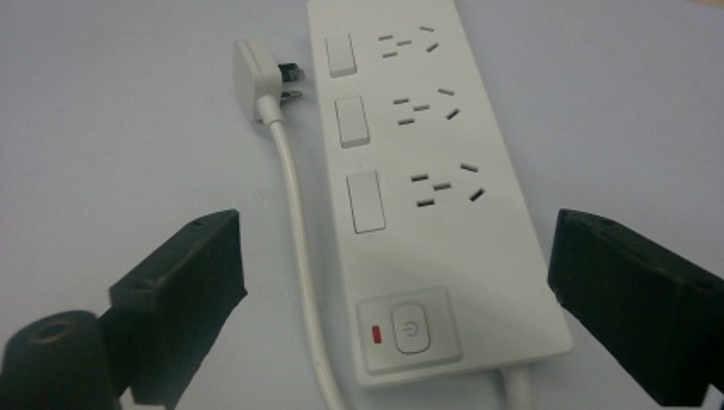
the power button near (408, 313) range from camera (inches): 6
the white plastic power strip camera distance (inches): 6
